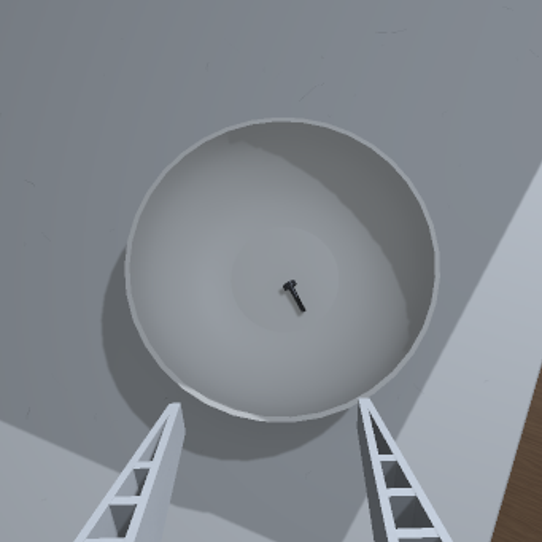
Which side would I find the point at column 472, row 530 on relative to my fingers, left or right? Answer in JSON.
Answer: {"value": "right"}
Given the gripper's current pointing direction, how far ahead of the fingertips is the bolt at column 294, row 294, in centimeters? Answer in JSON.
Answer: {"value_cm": 17.8}
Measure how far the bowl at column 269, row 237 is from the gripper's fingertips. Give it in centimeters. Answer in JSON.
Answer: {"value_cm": 21.4}
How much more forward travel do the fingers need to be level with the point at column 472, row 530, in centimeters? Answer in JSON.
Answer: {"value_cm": 8.4}
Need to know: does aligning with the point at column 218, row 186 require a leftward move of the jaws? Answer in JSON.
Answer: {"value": true}
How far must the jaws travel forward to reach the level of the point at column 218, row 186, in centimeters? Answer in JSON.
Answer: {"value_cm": 21.8}
